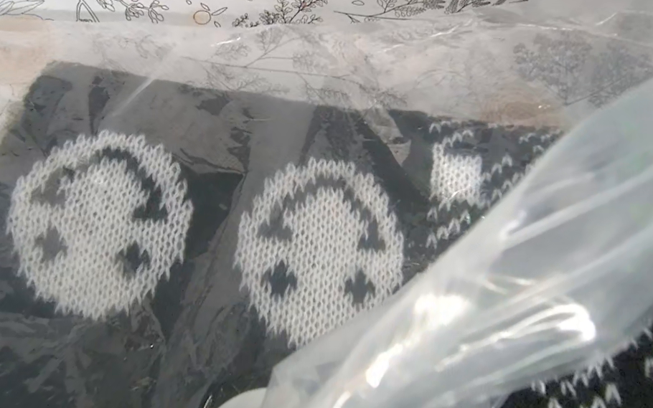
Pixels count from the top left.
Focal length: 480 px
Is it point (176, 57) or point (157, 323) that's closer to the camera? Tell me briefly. Going with point (157, 323).
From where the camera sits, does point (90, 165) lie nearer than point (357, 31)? yes
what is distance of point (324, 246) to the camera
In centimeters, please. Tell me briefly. The camera is 21.5 centimeters from point (324, 246).
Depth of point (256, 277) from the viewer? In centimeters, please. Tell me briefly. About 20.6 centimeters from the camera.
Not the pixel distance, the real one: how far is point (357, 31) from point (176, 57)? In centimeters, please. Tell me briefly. Estimated: 9.8 centimeters.
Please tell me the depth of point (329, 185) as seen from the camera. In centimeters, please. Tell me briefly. Estimated at 22.6 centimeters.
